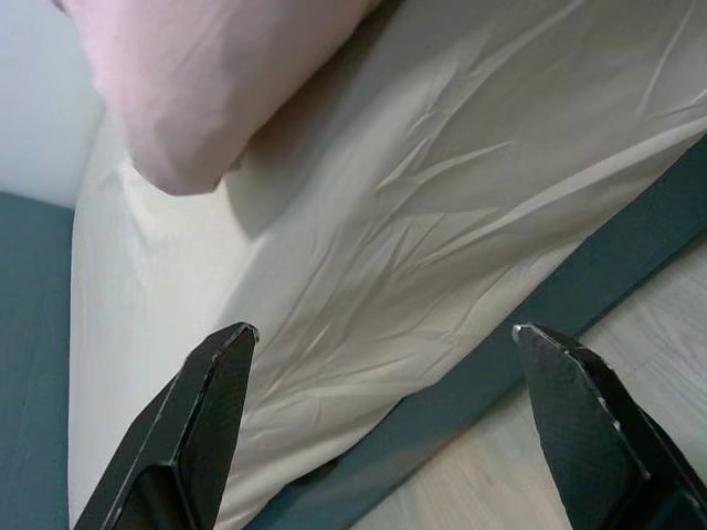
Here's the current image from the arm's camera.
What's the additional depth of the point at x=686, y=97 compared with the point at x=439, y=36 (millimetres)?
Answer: about 43 millimeters
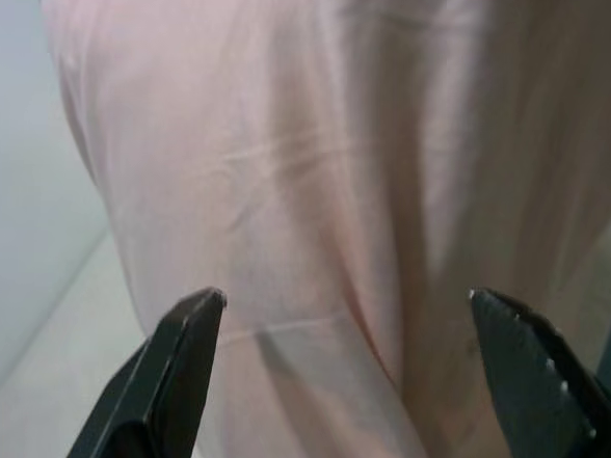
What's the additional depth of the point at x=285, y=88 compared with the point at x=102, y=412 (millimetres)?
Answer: about 46 millimeters
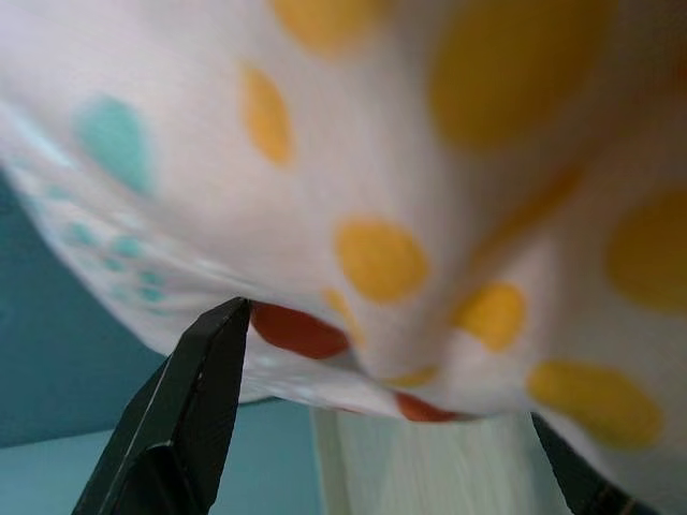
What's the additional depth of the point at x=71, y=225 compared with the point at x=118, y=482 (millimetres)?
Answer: about 49 millimeters
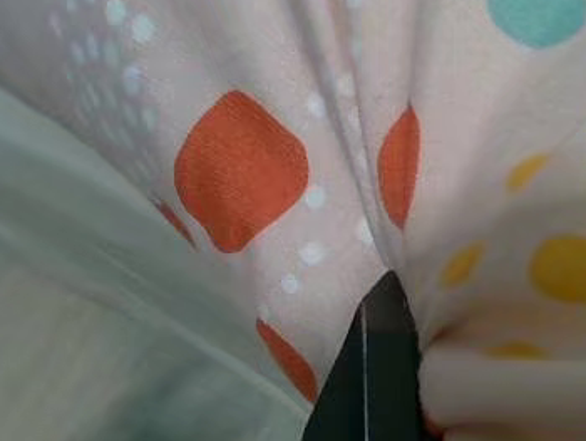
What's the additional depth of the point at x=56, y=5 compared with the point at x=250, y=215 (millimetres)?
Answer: about 34 millimeters
